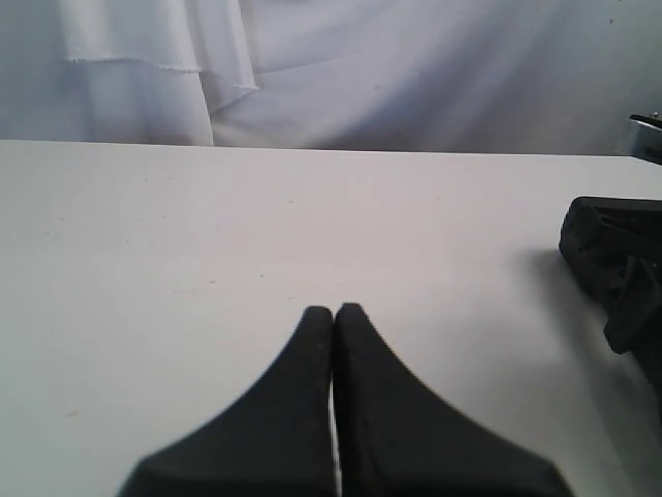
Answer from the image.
I'd like the distance from the camera to the point at (394, 424).
Looks like 7 centimeters.
What distance is the point at (649, 213) from the camera at?
I'd estimate 40 centimeters.
Depth to the point at (133, 231), please.
The point at (133, 231) sits about 51 centimeters away.
